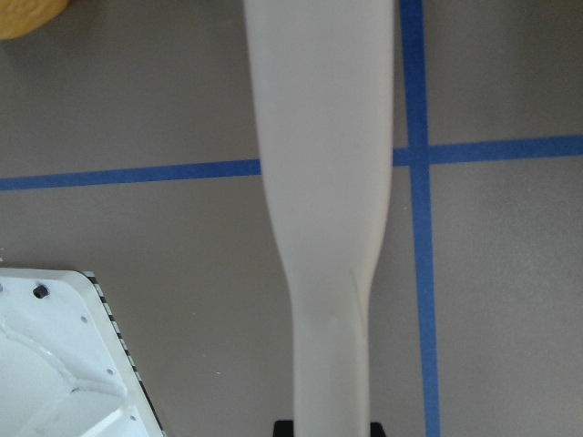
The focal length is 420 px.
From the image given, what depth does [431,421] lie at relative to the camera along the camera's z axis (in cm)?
29.8

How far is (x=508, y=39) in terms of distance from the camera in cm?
18.2

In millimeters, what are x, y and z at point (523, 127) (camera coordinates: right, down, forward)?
(107, -42, 195)

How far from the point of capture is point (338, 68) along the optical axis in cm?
12.4

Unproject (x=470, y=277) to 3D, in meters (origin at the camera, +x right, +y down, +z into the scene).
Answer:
(0.100, 0.034, 0.238)

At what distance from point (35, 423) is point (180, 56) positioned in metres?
0.340

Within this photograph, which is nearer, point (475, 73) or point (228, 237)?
point (475, 73)

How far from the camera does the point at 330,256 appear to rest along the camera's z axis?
132 millimetres

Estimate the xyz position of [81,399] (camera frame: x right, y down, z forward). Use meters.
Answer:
(-0.197, 0.170, 0.392)

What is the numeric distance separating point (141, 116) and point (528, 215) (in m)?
0.227

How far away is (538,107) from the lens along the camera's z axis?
190 millimetres

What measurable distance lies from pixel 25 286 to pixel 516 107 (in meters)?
0.387

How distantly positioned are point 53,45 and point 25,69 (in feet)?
0.106

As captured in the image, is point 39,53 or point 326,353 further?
point 39,53

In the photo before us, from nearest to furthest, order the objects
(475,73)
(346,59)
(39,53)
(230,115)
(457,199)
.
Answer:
1. (346,59)
2. (475,73)
3. (457,199)
4. (230,115)
5. (39,53)

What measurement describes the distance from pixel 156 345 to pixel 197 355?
0.131 feet

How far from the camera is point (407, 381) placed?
288mm

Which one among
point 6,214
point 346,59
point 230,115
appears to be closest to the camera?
point 346,59

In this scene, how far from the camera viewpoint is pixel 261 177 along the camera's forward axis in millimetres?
253

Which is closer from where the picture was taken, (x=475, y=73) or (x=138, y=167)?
(x=475, y=73)

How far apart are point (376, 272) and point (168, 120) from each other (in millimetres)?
157

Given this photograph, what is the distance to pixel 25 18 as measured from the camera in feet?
0.722

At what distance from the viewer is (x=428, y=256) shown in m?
0.241
